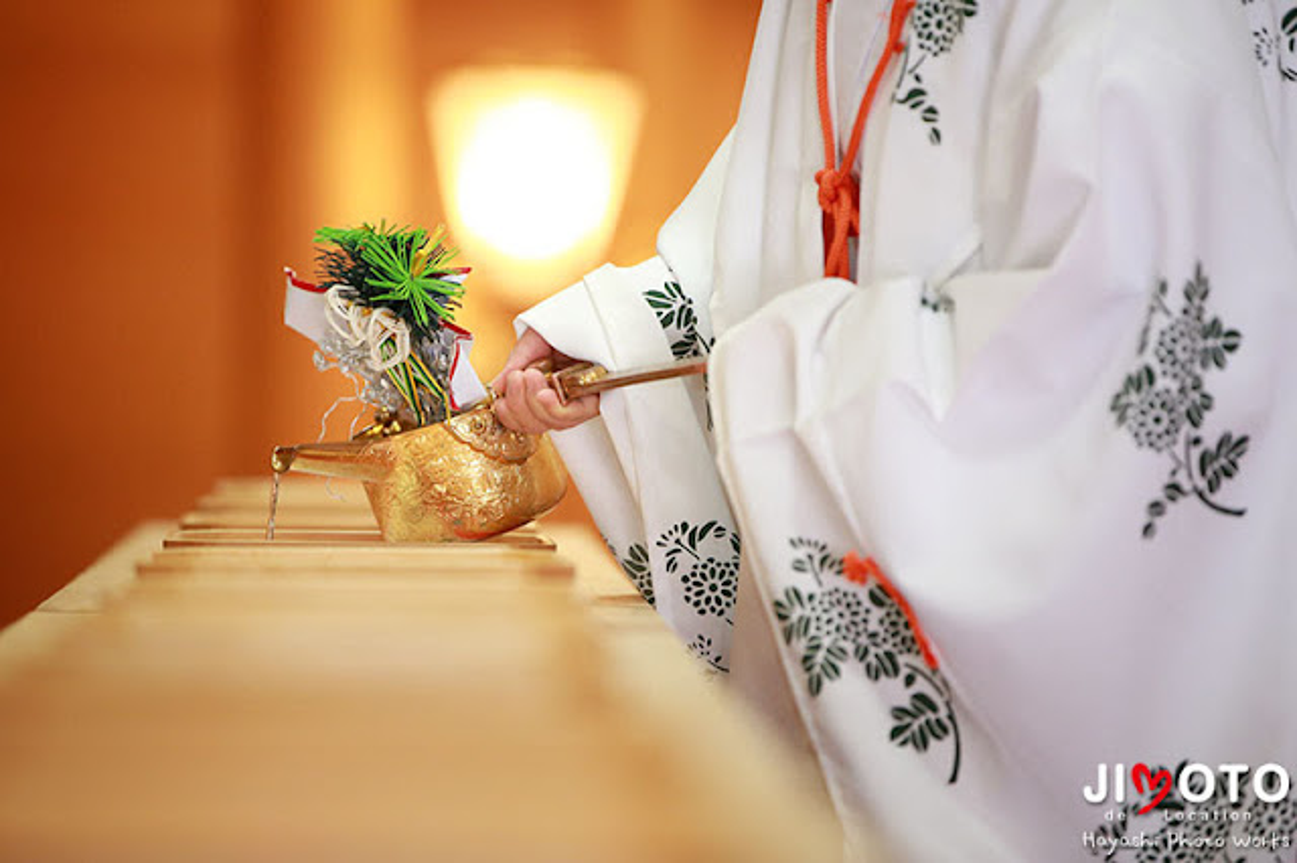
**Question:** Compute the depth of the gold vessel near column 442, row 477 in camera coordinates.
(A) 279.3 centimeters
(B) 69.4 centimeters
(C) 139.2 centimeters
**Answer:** C

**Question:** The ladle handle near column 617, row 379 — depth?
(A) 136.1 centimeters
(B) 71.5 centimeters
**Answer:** A

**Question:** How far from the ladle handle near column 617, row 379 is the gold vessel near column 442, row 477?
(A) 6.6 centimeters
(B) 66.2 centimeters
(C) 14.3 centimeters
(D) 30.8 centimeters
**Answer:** C

